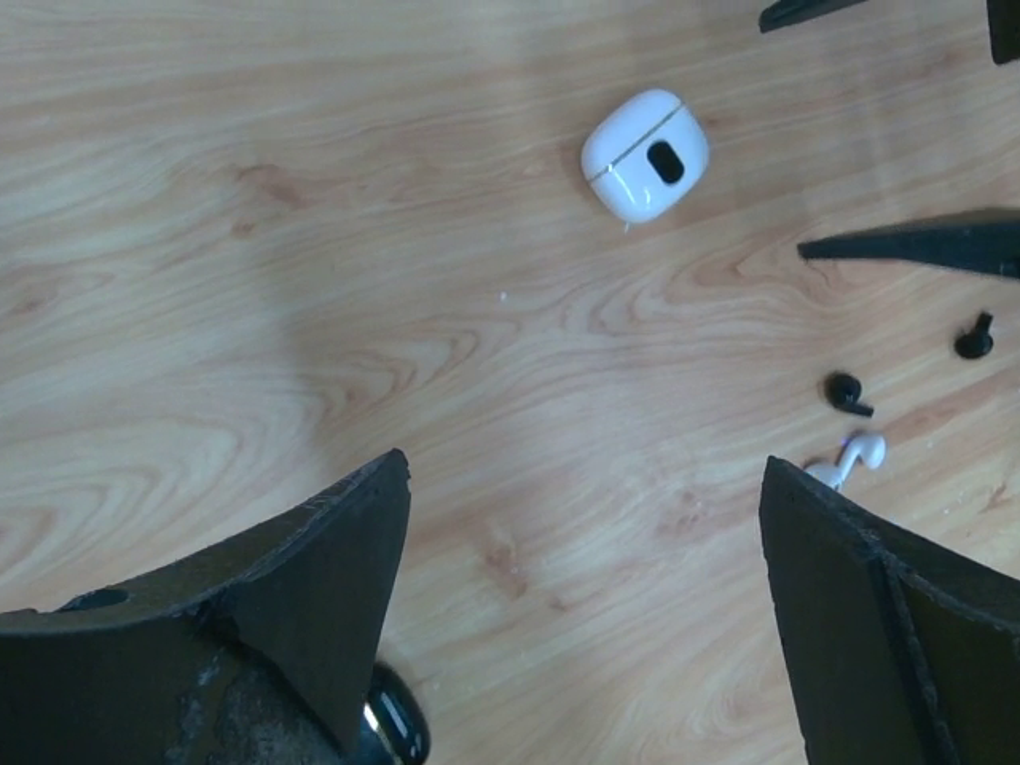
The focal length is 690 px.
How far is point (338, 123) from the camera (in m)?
0.267
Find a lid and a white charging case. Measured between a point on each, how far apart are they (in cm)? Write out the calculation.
Lid: pixel (649, 107), depth ≈ 28.2 cm
White charging case: pixel (644, 152), depth ≈ 28.2 cm
Difference in the image plane ≈ 1.9 cm
Depth difference = 28.2 - 28.2 = 0.0 cm
Straight-line distance = √(difference in the image plane² + depth difference²) = √(1.9² + 0.0²) = 1.9 cm
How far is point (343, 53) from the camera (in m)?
0.265
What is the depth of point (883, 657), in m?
0.087
